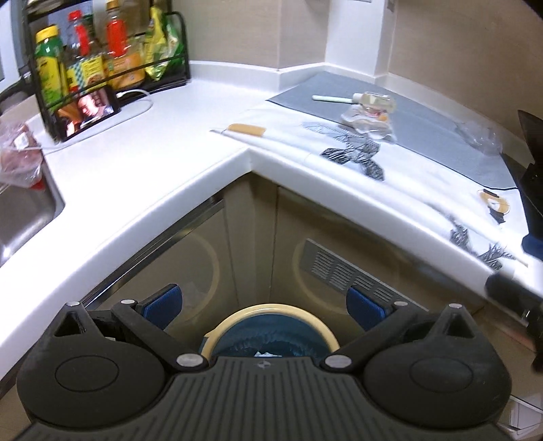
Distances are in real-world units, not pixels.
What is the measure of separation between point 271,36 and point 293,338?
713 millimetres

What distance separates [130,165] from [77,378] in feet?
1.10

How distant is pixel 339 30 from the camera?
499mm

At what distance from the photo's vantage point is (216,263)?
16.91 inches

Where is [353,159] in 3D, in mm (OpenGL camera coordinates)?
(105, 80, -289)

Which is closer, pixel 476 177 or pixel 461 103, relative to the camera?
pixel 476 177

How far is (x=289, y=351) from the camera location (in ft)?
2.10

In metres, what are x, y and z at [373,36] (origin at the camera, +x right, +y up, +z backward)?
(0.269, 0.477, -0.461)

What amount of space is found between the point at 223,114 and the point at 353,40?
0.42m

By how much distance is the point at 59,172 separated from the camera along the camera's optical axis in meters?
0.32

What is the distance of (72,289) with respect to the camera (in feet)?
0.64

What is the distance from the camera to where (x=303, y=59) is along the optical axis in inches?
20.25

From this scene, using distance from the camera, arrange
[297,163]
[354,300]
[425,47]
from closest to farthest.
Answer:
[354,300] → [297,163] → [425,47]

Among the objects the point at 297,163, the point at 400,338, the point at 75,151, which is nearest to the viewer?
the point at 400,338

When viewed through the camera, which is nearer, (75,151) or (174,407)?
(174,407)

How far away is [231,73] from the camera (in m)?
0.53

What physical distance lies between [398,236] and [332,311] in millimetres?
280

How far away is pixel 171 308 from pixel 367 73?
692 mm

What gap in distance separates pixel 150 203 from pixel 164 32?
0.54 meters

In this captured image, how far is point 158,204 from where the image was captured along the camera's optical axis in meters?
0.26

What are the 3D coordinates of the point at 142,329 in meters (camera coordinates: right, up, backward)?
(-0.042, -0.036, -0.073)

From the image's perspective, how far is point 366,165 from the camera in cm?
28.4

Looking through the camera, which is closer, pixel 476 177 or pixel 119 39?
pixel 476 177
